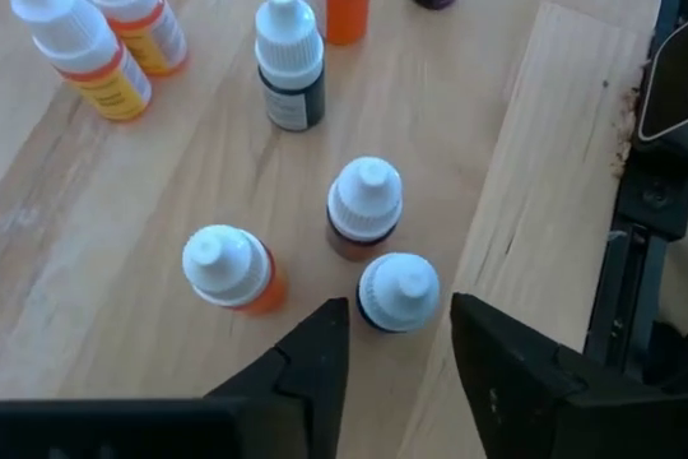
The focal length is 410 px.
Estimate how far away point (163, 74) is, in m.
0.139
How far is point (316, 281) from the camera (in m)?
0.128
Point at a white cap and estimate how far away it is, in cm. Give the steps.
Position in the image: (396, 292)
Opposite edges: (398, 253), (398, 332)
Size in the image = 332 - 253 = 79 px
Physical size ≈ 1.8 cm
Distance from the camera = focal length · physical size / size in the image = 410 · 1.8 / 79 = 9.3 cm
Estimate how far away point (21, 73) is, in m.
0.137
